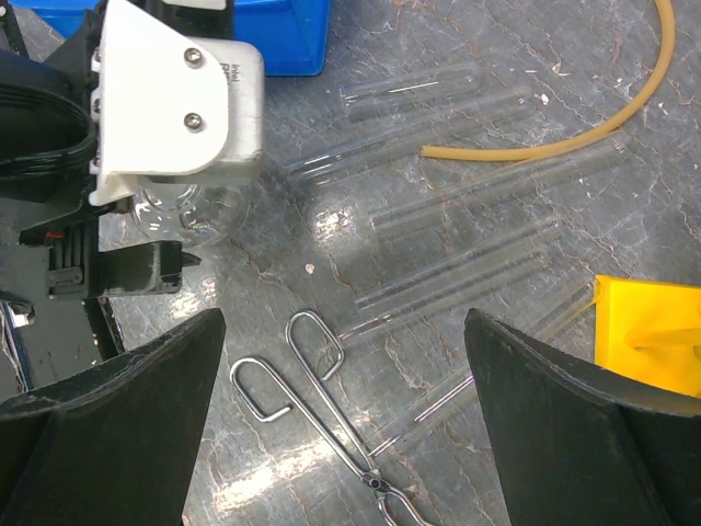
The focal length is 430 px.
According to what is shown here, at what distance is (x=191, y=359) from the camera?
12.0 centimetres

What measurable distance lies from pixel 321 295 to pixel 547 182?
0.172 meters

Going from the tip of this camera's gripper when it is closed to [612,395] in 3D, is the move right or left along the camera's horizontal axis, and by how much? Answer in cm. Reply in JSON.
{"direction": "right", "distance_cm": 4.9}

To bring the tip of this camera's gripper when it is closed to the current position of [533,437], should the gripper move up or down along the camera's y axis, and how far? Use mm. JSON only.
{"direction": "down", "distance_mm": 18}

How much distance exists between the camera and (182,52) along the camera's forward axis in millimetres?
123

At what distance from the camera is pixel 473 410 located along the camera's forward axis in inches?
10.69

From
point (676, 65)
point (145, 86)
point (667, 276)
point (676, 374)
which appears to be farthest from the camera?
point (676, 65)

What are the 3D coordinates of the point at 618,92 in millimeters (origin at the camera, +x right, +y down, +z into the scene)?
(186, -118, 293)

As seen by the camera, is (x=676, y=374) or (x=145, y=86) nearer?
(x=145, y=86)

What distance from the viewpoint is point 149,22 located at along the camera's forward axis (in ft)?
0.399

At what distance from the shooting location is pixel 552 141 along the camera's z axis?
29.3cm

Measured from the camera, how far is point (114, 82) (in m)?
0.119

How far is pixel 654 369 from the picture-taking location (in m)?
0.247

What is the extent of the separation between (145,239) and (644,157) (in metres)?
0.359

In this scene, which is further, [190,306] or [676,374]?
[190,306]

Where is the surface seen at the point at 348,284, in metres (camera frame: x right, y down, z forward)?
(0.000, 0.014, 0.297)

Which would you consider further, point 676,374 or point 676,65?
point 676,65

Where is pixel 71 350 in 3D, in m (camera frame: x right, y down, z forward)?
(-0.207, 0.064, 0.317)

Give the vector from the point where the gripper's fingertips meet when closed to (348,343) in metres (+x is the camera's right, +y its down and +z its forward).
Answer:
(0.002, 0.033, 0.141)

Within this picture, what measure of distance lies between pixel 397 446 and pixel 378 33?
29.9 centimetres

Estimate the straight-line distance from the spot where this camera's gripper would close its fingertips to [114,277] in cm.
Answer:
11.0

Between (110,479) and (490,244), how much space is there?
0.256 m

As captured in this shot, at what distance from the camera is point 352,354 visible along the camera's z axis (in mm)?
288

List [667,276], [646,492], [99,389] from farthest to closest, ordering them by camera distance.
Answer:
[667,276]
[99,389]
[646,492]

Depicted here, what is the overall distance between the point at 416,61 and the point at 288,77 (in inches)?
3.88

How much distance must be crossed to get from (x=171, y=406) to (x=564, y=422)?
90mm

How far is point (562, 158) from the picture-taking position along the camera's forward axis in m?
0.290
